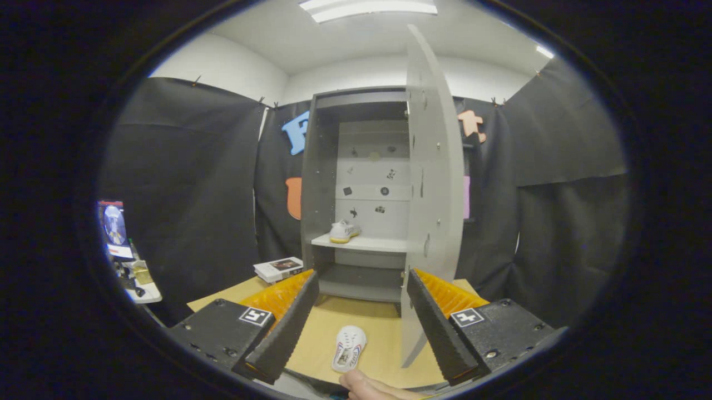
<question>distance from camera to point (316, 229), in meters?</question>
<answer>Roughly 0.667 m from the viewpoint.</answer>
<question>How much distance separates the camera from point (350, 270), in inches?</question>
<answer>Around 29.3 in.</answer>
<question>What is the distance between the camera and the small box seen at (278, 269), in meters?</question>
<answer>Its depth is about 0.728 m.</answer>
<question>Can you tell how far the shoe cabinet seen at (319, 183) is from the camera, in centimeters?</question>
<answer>68.3 cm.</answer>
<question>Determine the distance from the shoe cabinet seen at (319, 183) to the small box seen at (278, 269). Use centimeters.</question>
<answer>48.6 cm or so.</answer>
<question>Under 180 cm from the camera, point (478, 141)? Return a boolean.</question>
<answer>True</answer>
